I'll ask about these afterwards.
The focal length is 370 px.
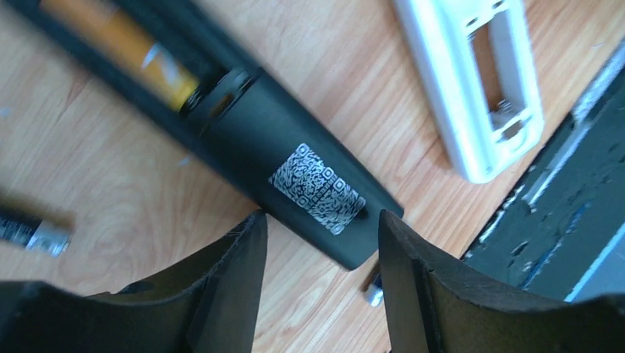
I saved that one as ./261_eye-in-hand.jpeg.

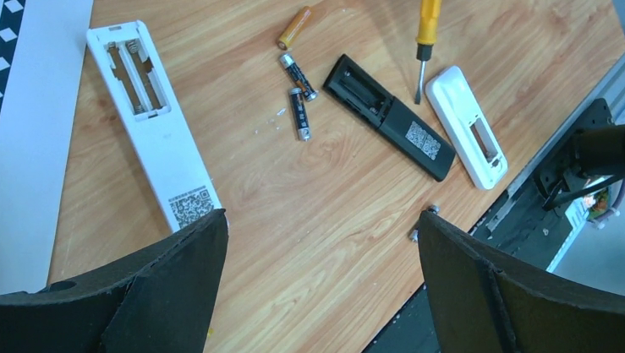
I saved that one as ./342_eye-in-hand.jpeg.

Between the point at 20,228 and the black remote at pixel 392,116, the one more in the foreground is the point at 20,228.
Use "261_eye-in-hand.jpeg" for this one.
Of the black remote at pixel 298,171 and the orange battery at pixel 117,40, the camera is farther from the black remote.
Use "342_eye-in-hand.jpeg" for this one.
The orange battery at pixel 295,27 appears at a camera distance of 30 centimetres.
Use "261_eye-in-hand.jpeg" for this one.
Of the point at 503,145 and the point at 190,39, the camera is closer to the point at 190,39.
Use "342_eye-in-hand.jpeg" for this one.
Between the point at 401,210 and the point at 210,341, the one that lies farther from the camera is the point at 401,210.
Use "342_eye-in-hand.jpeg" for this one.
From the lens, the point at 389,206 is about 34 centimetres away.
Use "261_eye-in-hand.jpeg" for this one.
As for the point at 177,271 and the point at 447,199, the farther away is the point at 447,199.
